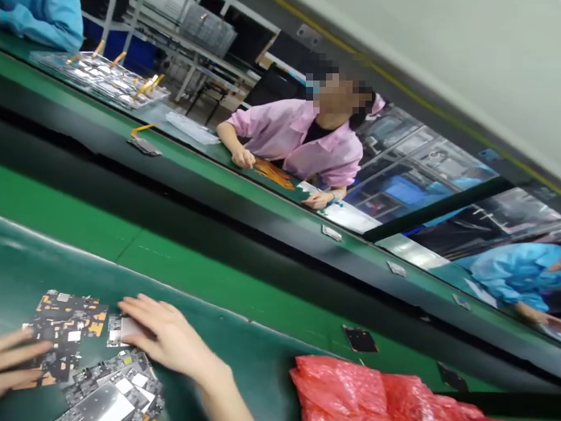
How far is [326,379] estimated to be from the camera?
1.383ft

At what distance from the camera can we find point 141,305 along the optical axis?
29.3 centimetres

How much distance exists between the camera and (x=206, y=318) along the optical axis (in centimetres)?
40.1

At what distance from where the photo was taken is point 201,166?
81.9cm

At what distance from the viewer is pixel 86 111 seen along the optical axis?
664 mm

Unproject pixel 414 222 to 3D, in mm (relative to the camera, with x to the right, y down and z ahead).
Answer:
(466, 74, 1222)

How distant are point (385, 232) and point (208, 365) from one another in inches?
41.71

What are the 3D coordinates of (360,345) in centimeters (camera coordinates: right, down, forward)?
(18.3, 41.8, 65.0)

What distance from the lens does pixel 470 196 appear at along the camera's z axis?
116.9 centimetres

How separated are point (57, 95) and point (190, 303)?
849 millimetres

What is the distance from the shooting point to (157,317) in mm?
275

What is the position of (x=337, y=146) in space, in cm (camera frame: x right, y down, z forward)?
(19.2, -31.5, 121.4)

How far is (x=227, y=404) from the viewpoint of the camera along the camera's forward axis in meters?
0.25

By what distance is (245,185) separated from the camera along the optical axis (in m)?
0.91
